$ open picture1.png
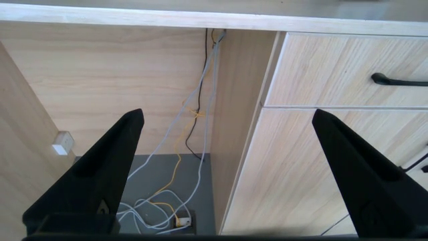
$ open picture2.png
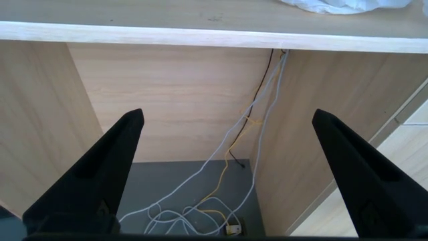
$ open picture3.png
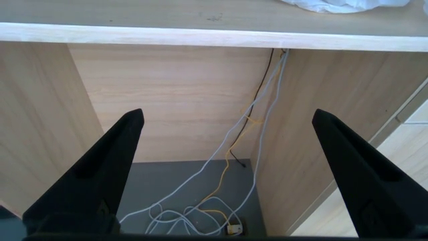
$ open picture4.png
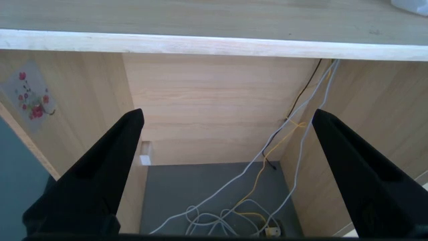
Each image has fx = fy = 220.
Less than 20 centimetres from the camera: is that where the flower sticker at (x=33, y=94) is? no
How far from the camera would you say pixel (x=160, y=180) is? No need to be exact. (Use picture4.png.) 123 centimetres
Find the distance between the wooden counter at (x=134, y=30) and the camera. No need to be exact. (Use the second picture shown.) 23 centimetres
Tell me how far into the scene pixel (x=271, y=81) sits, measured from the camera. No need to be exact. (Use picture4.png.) 91 centimetres
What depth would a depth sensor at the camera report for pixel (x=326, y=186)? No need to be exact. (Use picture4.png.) 91 centimetres
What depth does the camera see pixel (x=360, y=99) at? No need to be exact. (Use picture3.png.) 48 centimetres
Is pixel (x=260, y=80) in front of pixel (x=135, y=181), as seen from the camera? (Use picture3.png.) yes
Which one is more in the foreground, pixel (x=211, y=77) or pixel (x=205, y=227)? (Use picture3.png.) pixel (x=211, y=77)
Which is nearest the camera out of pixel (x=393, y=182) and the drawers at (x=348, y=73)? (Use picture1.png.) pixel (x=393, y=182)
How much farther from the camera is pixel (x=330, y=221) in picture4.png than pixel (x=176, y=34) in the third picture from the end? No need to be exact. 65 centimetres
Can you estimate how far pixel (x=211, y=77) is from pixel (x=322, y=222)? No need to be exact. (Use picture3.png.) 68 centimetres
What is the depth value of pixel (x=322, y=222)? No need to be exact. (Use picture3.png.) 75 centimetres
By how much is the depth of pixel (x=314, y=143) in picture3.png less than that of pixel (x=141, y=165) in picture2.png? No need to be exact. 62 centimetres
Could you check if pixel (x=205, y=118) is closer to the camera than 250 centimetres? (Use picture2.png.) yes
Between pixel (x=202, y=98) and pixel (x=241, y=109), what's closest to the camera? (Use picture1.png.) pixel (x=241, y=109)
